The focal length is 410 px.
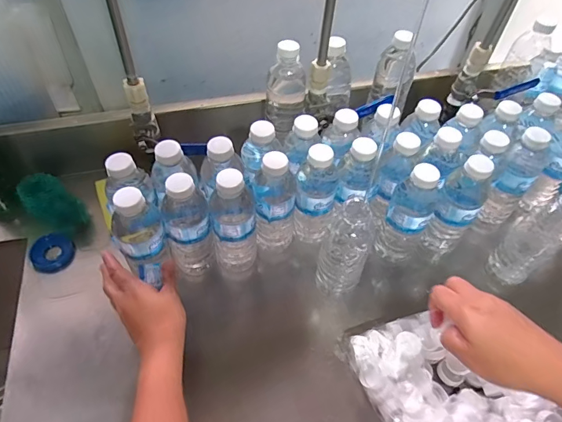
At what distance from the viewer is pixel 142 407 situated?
0.373m

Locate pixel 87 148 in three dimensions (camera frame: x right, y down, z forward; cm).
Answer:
(-32.3, -10.4, 68.2)

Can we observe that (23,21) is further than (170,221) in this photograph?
Yes

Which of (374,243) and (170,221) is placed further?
(374,243)

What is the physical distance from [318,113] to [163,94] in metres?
0.298

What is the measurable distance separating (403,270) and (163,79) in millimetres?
512

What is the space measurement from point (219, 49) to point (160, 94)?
13.1cm

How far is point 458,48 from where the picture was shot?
0.797 meters

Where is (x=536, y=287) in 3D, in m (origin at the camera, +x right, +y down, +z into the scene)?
(0.377, 0.113, 0.601)

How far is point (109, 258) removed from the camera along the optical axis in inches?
19.10

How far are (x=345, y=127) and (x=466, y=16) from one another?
418 mm

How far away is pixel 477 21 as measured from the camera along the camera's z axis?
75.4 cm

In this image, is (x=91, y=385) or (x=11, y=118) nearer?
(x=91, y=385)

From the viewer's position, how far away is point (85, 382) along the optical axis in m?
0.494

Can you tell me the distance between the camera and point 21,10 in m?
0.560

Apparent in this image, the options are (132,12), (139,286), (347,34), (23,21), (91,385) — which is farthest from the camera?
(347,34)

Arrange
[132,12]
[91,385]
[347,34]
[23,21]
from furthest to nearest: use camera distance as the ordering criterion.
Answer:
1. [347,34]
2. [132,12]
3. [23,21]
4. [91,385]

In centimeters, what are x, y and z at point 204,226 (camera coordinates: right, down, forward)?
(-9.6, 2.0, 51.1)

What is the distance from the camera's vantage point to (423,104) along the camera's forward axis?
55.9cm

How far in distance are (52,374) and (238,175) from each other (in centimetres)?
32.8

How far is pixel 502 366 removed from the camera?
34.1 cm

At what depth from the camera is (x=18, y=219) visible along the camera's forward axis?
2.180ft

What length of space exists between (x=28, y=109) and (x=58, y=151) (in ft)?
0.247
